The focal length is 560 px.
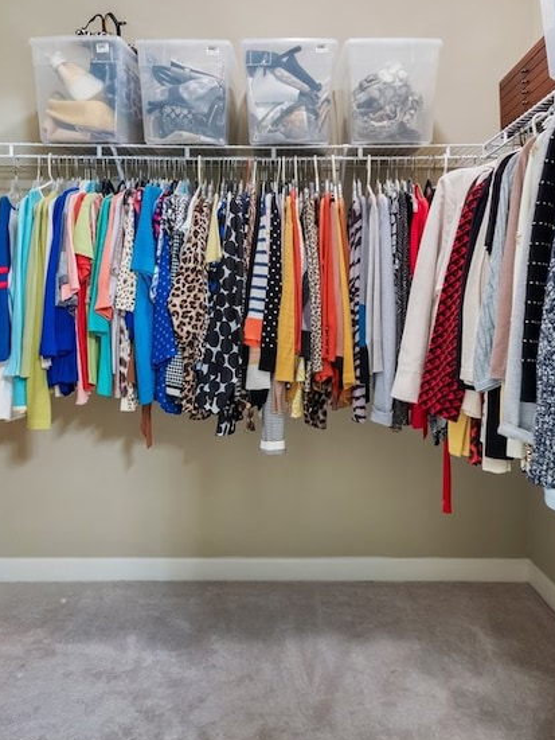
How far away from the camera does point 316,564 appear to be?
248cm

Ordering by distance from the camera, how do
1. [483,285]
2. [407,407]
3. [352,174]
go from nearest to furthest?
[483,285] < [407,407] < [352,174]

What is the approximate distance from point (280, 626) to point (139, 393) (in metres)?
1.01

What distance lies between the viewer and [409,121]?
1.97 metres

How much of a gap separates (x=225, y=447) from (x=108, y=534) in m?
0.64

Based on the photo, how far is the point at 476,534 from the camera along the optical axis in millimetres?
2479

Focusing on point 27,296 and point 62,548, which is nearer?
point 27,296

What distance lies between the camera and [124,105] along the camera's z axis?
202 centimetres

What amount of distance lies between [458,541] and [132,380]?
1.57 m

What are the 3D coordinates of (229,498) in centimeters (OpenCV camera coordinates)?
(-21, 56, 249)

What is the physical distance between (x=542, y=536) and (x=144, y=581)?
1.71m

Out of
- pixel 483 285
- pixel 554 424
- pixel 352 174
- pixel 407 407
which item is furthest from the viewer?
pixel 352 174

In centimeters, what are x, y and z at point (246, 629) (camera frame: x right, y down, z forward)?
(-11, 95, 209)

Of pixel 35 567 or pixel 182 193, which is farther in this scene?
pixel 35 567

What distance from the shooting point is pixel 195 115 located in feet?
6.52

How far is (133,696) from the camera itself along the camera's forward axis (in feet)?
5.70

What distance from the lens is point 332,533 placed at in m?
2.49

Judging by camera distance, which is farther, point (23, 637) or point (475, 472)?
point (475, 472)

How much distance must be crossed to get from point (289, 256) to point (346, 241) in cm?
22

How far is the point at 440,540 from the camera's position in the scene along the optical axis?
97.9 inches

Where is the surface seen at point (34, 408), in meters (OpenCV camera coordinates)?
(-0.91, 0.14, 2.12)

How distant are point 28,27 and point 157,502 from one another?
2.09m

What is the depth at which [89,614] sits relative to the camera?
2226 millimetres
